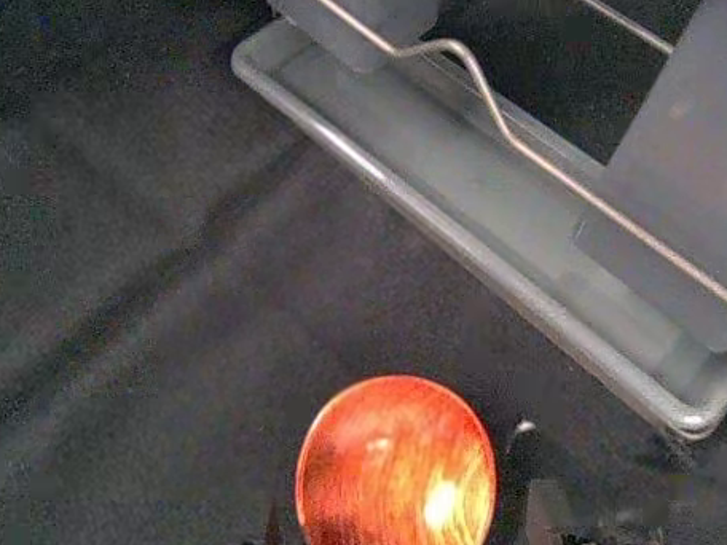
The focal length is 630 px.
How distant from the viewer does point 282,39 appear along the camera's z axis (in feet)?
0.90

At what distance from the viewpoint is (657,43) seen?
0.19 m

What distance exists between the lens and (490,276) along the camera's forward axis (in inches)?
9.26

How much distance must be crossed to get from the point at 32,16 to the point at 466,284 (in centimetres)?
24.3

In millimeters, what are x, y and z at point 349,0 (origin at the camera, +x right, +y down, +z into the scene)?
(-4, -89, 204)

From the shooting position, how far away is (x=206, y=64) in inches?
11.37

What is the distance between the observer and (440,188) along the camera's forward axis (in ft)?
0.83

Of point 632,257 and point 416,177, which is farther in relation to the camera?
point 416,177

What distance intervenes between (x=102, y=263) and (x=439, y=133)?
147mm

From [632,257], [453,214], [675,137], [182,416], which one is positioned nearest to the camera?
[675,137]

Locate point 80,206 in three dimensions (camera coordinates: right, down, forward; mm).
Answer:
(-118, -28, 259)

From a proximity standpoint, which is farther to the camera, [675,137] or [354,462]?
[354,462]

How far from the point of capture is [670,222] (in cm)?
16.7

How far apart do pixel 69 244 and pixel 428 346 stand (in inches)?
5.89

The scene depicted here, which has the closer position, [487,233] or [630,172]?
[630,172]

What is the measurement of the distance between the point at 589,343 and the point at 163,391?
0.15 m

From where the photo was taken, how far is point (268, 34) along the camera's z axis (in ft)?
0.89

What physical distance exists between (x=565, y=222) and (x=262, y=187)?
123 millimetres

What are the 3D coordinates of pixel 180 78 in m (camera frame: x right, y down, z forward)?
(-0.083, -0.089, 0.286)

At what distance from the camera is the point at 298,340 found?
0.781 ft

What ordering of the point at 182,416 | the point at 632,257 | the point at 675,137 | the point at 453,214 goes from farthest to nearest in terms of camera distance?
the point at 453,214 > the point at 182,416 > the point at 632,257 > the point at 675,137

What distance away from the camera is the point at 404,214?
252 mm

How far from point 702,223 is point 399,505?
12.1 cm
